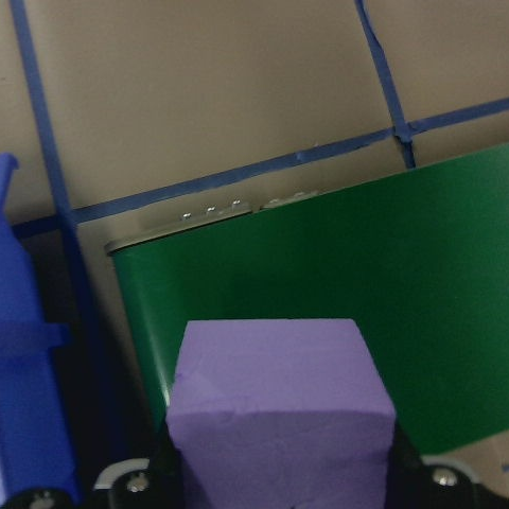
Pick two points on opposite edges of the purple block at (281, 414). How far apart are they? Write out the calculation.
Actual size ≈ 5.7 cm
Opposite edges: (168, 414), (393, 414)
Size in the image = 393 - 168 = 225 px
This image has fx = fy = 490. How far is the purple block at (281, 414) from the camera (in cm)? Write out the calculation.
Depth = focal length · actual size / size in the image = 490 · 5.7 / 225 = 12.4 cm
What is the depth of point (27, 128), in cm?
33.6
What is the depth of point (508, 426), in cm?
25.5
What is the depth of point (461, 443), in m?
0.252
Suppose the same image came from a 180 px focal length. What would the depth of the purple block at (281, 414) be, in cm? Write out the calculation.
Depth = focal length · actual size / size in the image = 180 · 5.7 / 225 = 4.6 cm
